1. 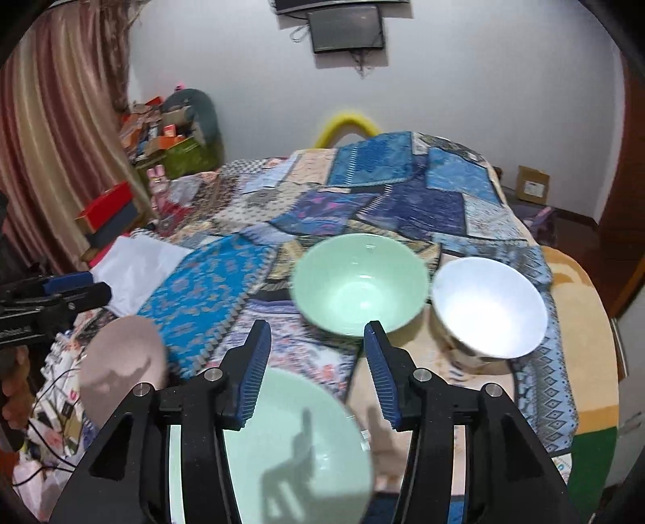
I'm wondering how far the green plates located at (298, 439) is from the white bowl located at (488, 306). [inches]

10.3 inches

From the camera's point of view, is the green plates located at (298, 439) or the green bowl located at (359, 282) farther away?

the green bowl

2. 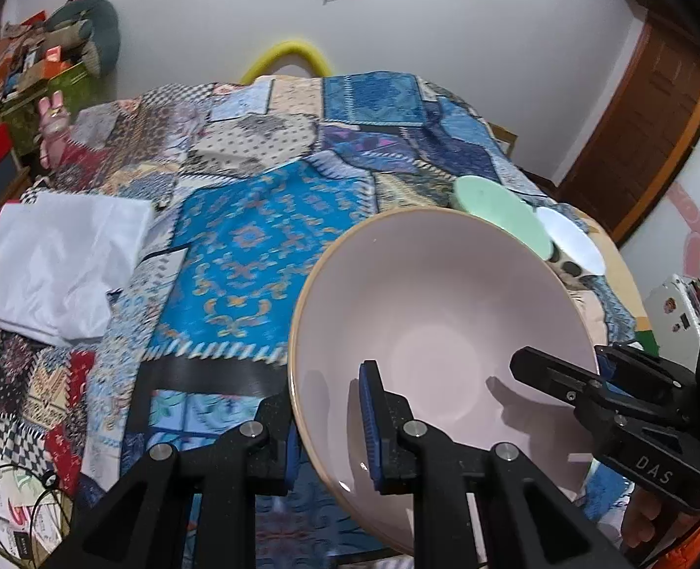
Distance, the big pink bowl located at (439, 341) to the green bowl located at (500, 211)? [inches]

11.7 inches

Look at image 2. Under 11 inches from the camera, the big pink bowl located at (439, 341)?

yes

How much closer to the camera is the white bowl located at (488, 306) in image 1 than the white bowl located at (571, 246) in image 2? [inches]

5.8 inches

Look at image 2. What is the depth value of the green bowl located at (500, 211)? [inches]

14.7 inches

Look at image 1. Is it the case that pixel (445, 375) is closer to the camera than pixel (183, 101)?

yes

